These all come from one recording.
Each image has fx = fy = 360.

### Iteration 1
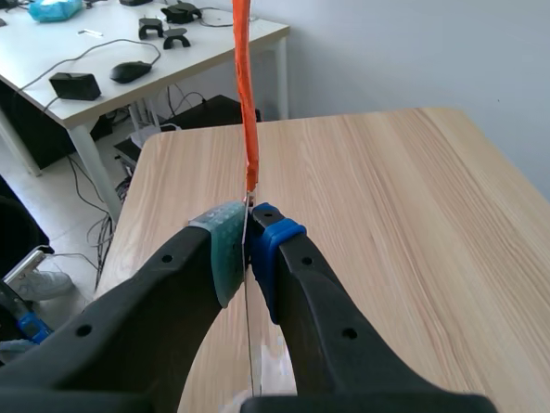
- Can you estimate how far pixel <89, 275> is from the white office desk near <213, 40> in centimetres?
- 95.3 centimeters.
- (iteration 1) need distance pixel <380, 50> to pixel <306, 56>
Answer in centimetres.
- 25.0 centimeters.

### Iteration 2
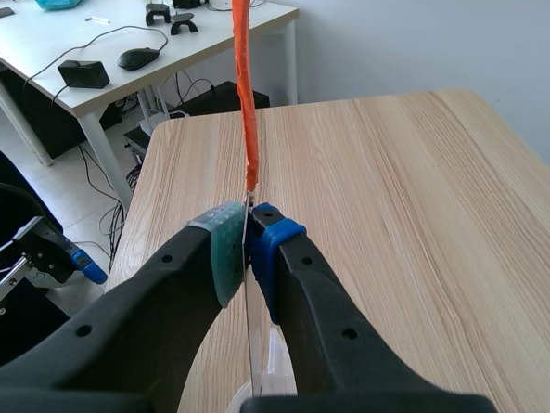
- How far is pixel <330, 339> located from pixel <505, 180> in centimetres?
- 52.6 centimeters.
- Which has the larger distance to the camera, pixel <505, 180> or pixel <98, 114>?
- Pixel <98, 114>.
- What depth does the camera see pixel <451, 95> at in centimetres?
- 65.9 centimeters.
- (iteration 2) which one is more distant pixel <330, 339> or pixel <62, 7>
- Pixel <62, 7>.
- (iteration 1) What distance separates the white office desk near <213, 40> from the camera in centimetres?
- 99.7 centimeters.
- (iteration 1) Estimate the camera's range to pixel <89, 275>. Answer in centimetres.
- 135.6 centimeters.
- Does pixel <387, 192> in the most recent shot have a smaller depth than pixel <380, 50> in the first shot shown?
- Yes.
